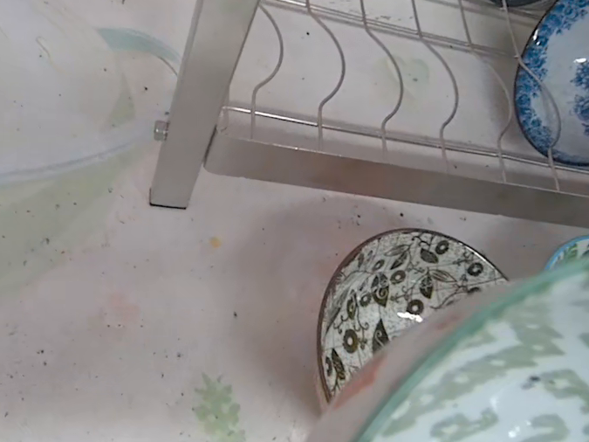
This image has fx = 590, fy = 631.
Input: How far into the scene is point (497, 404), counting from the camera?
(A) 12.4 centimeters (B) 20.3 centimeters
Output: A
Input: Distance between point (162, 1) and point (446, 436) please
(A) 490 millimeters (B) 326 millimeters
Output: B
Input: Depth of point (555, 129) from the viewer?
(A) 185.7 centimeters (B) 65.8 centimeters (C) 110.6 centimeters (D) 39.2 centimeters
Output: D
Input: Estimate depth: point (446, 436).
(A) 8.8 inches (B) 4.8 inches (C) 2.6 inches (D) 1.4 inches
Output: B
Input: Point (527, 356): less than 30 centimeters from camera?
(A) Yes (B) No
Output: A
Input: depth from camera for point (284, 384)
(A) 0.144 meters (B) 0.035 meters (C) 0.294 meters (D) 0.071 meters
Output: C
